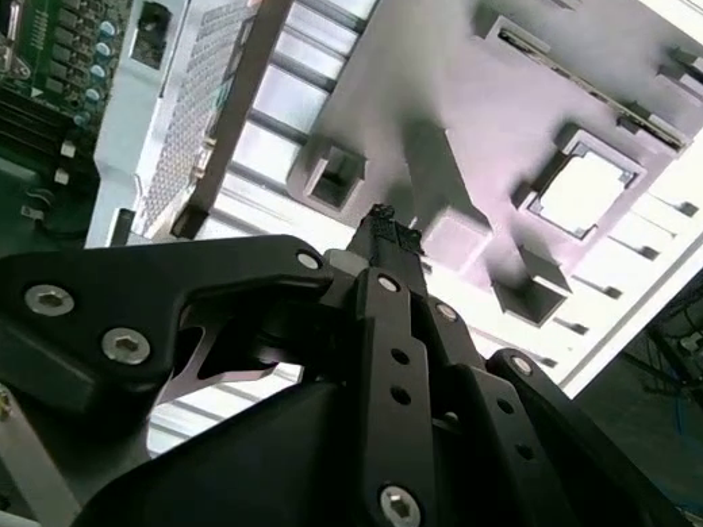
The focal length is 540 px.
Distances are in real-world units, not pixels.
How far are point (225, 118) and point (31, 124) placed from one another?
12.5 centimetres

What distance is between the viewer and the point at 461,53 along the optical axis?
12.97 inches

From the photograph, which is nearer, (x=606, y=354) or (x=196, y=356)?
(x=196, y=356)

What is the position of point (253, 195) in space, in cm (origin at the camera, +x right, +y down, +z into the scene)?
(-7.0, -4.9, 38.5)

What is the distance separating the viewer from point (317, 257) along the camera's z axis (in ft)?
0.387

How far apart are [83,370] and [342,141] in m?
0.309

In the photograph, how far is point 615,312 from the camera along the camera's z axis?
428 mm

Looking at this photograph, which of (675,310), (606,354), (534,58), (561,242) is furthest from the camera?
(675,310)

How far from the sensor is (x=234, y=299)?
0.319 feet

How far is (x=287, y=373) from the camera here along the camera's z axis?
462mm

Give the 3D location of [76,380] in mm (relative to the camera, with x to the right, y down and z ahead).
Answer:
(-34, 15, 66)

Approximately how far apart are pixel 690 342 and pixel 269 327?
5.203ft

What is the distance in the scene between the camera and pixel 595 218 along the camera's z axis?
0.363 metres

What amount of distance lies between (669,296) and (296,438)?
42.9cm

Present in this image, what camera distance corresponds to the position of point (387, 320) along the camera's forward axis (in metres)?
0.103

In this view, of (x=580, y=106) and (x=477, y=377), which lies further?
(x=580, y=106)

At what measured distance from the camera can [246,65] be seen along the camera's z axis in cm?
32.3

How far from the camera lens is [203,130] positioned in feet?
0.989

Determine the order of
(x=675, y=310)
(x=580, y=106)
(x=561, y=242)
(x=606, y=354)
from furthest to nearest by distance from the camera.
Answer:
(x=675, y=310) > (x=606, y=354) > (x=561, y=242) > (x=580, y=106)

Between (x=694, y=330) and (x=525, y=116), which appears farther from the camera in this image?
(x=694, y=330)

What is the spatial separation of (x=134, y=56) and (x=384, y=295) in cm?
12.7

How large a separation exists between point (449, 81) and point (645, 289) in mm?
228

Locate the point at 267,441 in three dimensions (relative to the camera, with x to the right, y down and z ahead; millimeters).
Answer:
(-11, 24, 71)
